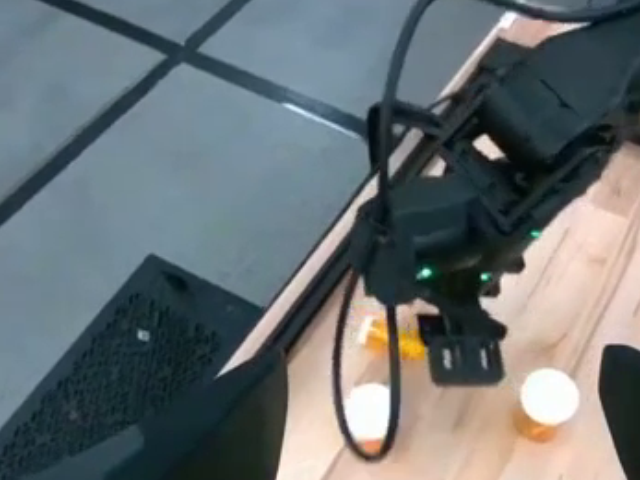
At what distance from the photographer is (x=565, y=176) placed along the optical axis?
1.067 feet

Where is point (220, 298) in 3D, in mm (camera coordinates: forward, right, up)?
(931, -149, -90)

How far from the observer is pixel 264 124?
77.84 inches

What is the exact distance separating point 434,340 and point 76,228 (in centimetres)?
159.9

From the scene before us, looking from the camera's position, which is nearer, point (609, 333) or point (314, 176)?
point (609, 333)

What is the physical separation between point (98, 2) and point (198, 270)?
139.5cm

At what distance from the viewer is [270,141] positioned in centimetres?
192.9

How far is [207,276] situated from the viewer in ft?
5.452

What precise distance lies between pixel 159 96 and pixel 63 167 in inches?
15.32

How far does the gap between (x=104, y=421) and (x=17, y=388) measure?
0.855 metres

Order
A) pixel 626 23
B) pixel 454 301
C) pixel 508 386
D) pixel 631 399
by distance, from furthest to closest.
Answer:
pixel 508 386, pixel 454 301, pixel 626 23, pixel 631 399

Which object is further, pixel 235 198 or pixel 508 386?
pixel 235 198

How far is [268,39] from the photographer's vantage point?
87.89 inches

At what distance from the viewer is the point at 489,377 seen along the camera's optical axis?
413 mm

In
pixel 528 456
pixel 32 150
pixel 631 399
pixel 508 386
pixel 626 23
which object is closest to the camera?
pixel 631 399

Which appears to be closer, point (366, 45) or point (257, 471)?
point (257, 471)

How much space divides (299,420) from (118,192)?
1489mm

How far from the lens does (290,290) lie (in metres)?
0.613

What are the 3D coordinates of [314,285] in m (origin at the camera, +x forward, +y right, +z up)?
(0.605, -0.004, -0.046)

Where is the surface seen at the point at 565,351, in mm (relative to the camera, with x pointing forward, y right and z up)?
(539, 232, -105)

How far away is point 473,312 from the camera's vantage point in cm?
43.4

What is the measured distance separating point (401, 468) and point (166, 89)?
6.143 ft

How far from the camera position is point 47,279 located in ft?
5.666
